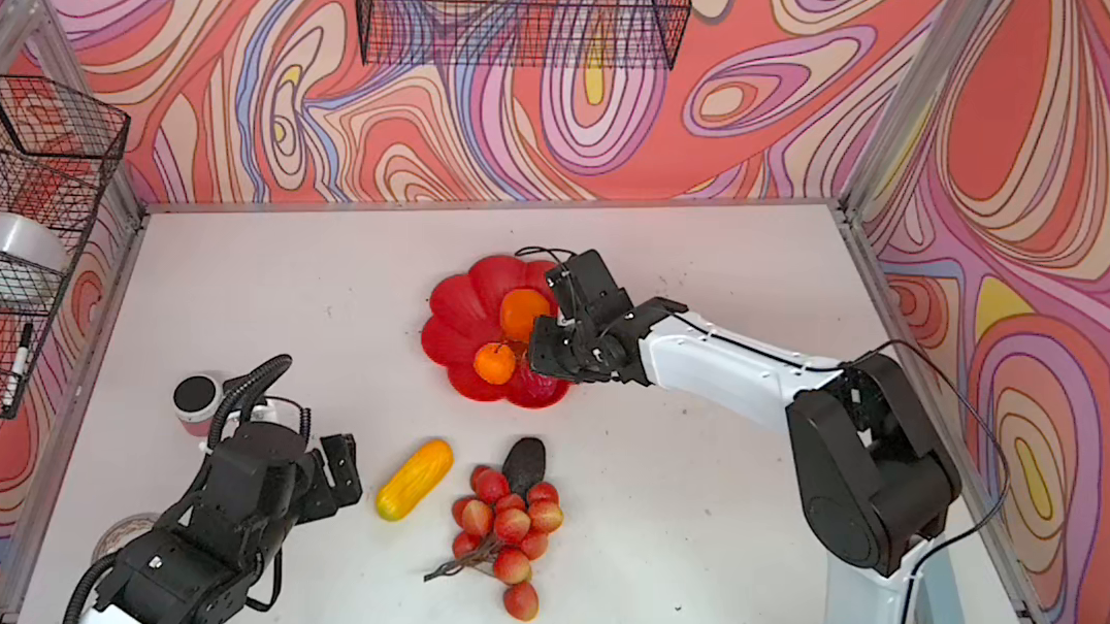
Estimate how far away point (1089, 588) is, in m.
0.819
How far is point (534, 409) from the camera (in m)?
0.947
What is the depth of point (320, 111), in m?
1.148
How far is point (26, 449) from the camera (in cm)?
98.5
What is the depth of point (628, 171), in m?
1.238
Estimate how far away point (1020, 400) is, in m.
0.910
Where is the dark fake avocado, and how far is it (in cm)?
(523, 461), 90.9 cm
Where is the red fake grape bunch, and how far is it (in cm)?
(497, 529), 80.9 cm
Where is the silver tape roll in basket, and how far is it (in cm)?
(0, 258), 71.2 cm
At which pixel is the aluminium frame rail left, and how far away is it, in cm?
(17, 34), 89.8 cm
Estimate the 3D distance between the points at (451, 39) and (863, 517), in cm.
80.4
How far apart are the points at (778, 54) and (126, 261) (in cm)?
104.6
